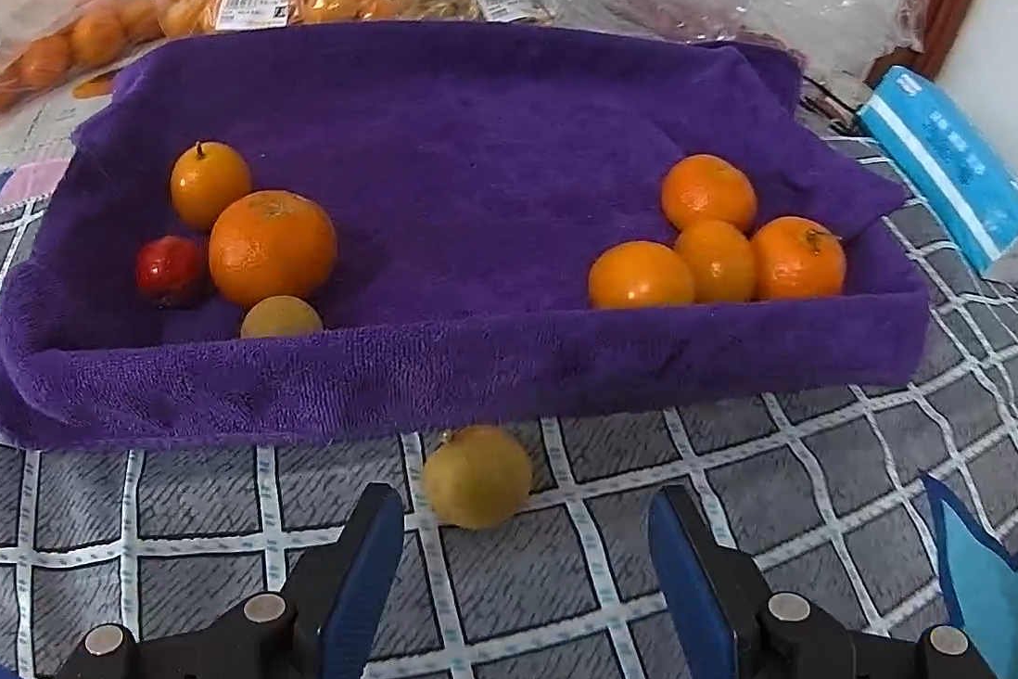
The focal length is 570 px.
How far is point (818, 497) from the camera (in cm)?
16.8
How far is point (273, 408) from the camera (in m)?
0.14
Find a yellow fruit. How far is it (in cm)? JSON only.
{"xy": [477, 476], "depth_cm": 13.6}
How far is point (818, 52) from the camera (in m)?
0.39
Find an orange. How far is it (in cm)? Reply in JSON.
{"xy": [270, 246], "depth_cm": 15.1}
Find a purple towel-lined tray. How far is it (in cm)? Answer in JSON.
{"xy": [471, 161], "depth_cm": 23.7}
